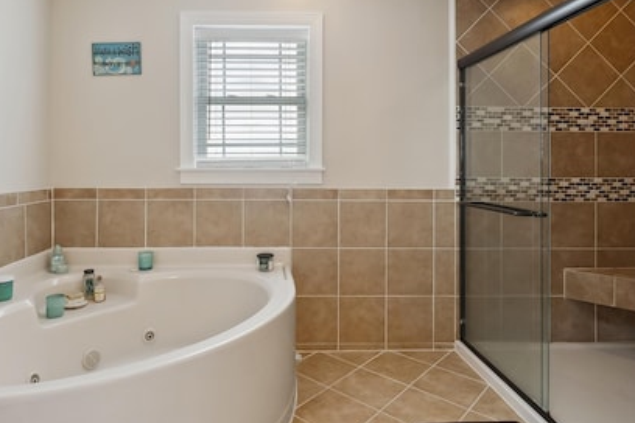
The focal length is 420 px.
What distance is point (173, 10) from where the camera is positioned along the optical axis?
233cm

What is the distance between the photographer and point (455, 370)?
99.6 inches

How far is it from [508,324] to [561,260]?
2.56 feet

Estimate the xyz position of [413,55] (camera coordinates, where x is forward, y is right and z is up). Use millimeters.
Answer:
(2560, 583, 977)

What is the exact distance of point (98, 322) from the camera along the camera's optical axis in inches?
81.6

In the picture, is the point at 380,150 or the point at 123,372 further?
the point at 380,150

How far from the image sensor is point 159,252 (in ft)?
8.10

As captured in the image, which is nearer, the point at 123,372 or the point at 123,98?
the point at 123,372

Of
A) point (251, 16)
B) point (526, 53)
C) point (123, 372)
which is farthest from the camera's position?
point (251, 16)

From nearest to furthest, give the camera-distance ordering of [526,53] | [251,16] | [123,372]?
[123,372] → [526,53] → [251,16]

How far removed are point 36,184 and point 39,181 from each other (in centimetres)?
4

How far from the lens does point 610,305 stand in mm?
2641

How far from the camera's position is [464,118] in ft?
8.46

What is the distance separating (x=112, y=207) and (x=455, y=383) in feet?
7.02

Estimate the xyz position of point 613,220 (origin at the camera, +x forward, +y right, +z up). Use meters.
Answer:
(2.79, 1.81, -0.03)

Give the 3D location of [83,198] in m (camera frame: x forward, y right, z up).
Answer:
(2.40, -1.41, 0.08)

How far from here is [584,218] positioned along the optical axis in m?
2.79

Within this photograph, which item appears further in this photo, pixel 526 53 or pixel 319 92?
pixel 319 92

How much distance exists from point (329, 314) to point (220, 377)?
49.3 inches

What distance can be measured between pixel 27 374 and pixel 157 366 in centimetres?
92

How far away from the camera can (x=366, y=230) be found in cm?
263

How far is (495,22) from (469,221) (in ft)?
3.98

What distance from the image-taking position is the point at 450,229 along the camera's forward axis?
2693mm
